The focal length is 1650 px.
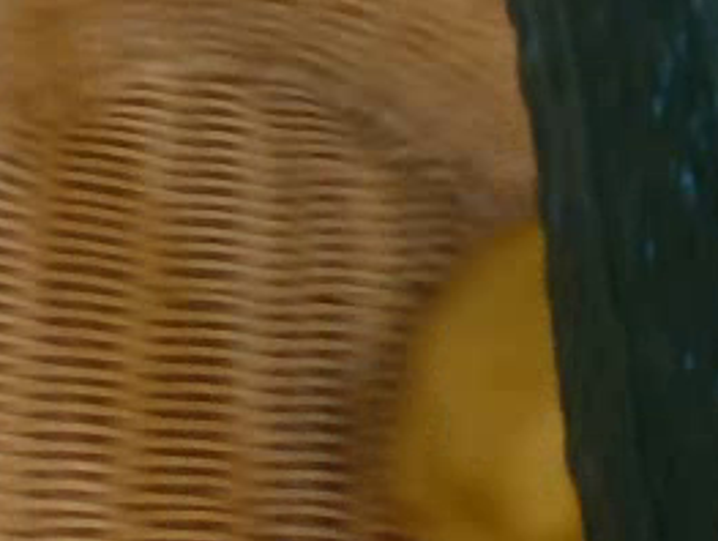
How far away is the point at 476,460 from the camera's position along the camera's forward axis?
14.85 inches

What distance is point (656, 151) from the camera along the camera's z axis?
148 millimetres

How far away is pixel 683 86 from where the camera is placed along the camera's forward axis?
5.84 inches

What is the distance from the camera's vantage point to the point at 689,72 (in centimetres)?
14.9

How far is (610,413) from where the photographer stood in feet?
0.488

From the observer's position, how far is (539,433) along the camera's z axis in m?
0.372
